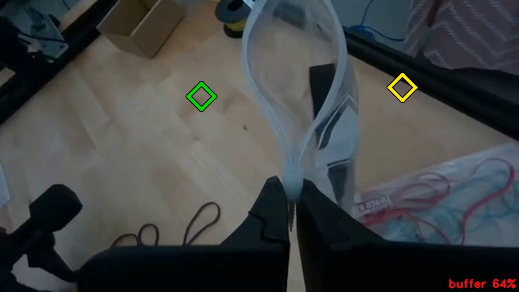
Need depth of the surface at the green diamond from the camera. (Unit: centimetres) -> 38.7
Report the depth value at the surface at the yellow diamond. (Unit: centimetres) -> 29.7
